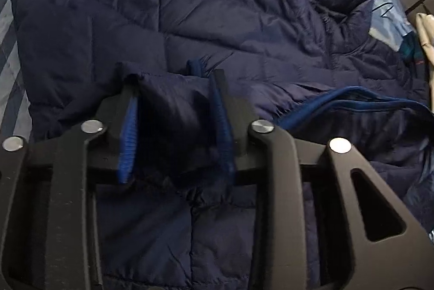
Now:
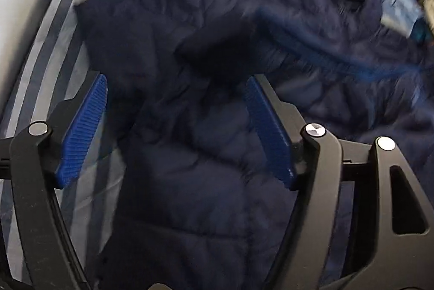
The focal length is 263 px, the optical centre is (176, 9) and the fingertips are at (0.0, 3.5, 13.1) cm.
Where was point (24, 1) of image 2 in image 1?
out of view
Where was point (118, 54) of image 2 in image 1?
[50, 50]
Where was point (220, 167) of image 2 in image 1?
[162, 198]
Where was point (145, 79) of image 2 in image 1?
[76, 83]
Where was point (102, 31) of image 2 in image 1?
[36, 22]
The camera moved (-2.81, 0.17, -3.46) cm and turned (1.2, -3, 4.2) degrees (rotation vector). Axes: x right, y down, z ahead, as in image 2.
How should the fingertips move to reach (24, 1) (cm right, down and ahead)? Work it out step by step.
Same point in image 1: out of view, so can't triangulate
Depth by eye ~ 21.4 cm
Right of the camera ~ -14.1 cm
Down from the camera ~ -0.7 cm
Offset = (right, down, depth) - fingertips = (-14.1, -0.7, 21.4) - (0.0, 3.5, 13.1) = (-14.1, -4.2, 8.3) cm
Between the fingers? no
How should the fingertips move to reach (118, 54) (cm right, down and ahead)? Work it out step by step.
Same point in image 1: (50, 50)
Lens distortion: too large to triangulate
Depth by eye ~ 19.7 cm
Right of the camera = (x - centre x) * depth / focal length = (118 - 176) * 19.7 / 263 = -4.3 cm
Down from the camera = (y - centre y) * depth / focal length = (54 - 9) * 19.7 / 263 = 3.4 cm
Offset = (right, down, depth) - fingertips = (-4.3, 3.4, 19.7) - (0.0, 3.5, 13.1) = (-4.3, -0.1, 6.6) cm
Between the fingers? no
